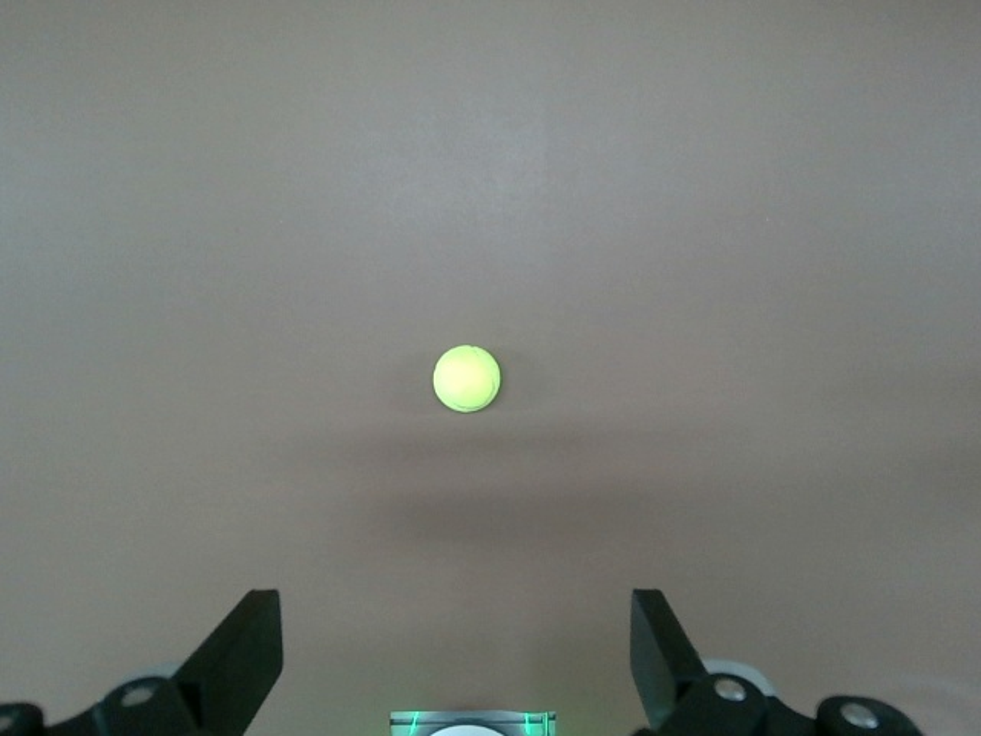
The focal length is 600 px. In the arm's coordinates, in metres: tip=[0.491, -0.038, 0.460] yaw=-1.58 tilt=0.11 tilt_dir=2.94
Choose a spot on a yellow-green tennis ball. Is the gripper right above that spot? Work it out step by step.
Yellow-green tennis ball: pixel (468, 371)
Where the gripper would land: (494, 348)
Gap right in the image: about -0.024 m
Gap up in the image: about -0.014 m
Image right, in the arm's axes = (cos(yaw), sin(yaw)) = (cos(-1.58), sin(-1.58)) = (-0.009, -1.000)
Image up, in the arm's axes = (-sin(yaw), cos(yaw)) = (1.000, -0.009)
Move = gap right * image right + gap up * image up = -0.024 * (-0.009, -1.000) + (-0.014) * (1.000, -0.009) = (-0.014, 0.024) m
Goal = tip + move = (0.491, -0.038) + (-0.014, 0.024) = (0.477, -0.014) m
Length of the move = sqrt((-0.014)^2 + 0.024^2) = 0.028 m
Lined up (within 0.02 m)? 0.028 >= 0.02, so no
